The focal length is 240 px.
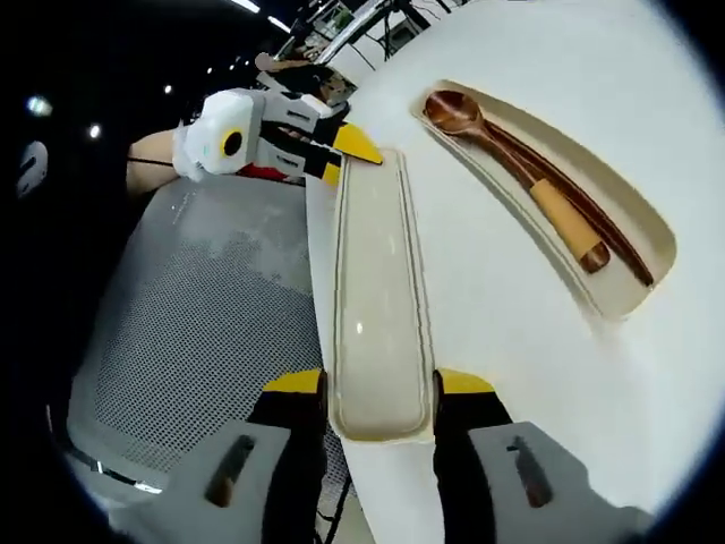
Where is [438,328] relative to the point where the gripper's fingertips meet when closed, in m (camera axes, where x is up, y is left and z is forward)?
(0.018, -0.027, 0.008)

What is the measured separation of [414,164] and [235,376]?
0.850 ft

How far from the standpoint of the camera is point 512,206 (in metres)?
0.123

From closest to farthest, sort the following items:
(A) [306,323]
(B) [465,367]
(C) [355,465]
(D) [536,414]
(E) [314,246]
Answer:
(D) [536,414] < (B) [465,367] < (C) [355,465] < (A) [306,323] < (E) [314,246]

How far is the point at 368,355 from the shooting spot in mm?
120

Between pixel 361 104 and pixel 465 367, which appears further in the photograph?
pixel 361 104

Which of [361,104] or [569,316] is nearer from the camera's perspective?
[569,316]

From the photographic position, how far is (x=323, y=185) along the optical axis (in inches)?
13.79

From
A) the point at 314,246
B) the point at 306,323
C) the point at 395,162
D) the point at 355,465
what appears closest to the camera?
the point at 355,465

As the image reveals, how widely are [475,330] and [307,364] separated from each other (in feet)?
0.562

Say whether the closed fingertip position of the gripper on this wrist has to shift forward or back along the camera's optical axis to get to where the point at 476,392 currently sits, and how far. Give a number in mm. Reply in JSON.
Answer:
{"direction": "back", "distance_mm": 46}

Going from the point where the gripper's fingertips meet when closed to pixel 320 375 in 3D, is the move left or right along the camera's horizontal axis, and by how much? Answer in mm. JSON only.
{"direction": "left", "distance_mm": 36}

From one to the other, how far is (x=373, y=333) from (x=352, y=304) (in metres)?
0.021

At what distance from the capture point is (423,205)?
178mm

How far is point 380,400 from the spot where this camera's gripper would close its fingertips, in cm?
2.6

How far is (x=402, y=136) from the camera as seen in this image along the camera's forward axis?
9.26 inches

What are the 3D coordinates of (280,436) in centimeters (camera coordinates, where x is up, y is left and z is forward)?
(-5.2, 2.8, 5.4)

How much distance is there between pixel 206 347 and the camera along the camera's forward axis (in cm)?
18.1

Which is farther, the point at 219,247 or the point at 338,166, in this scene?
the point at 219,247

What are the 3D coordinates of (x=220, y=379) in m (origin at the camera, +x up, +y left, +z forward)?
(-0.106, 0.143, 0.170)

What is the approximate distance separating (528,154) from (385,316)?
0.428ft

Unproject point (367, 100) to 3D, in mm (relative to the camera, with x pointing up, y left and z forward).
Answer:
(302, 13, 366)

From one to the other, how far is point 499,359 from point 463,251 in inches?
2.71

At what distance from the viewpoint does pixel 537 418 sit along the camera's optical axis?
76 mm

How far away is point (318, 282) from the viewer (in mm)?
259

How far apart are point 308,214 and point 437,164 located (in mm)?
229

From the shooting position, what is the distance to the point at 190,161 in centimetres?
15.4
